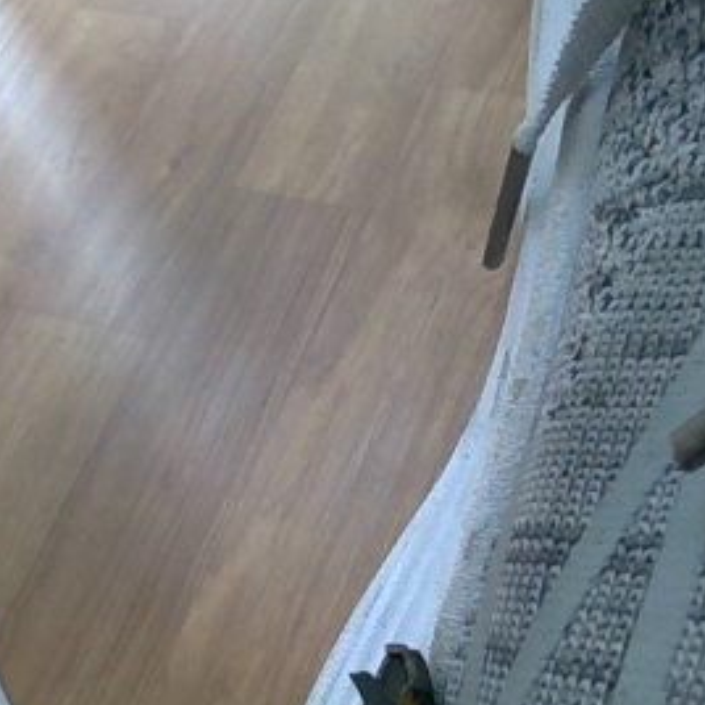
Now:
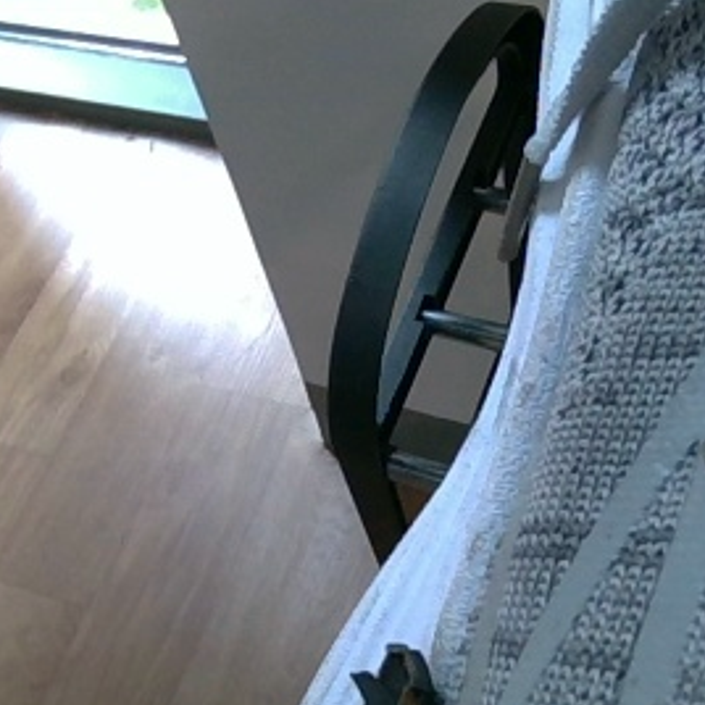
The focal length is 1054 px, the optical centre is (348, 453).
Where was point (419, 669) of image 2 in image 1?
on the gripper
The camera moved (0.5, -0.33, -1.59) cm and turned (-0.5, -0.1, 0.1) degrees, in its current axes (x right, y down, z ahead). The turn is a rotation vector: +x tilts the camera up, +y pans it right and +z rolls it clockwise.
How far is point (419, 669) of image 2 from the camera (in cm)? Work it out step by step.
In image 1: it moves with the camera, so can't triangulate
Depth by eye ≈ 8.8 cm
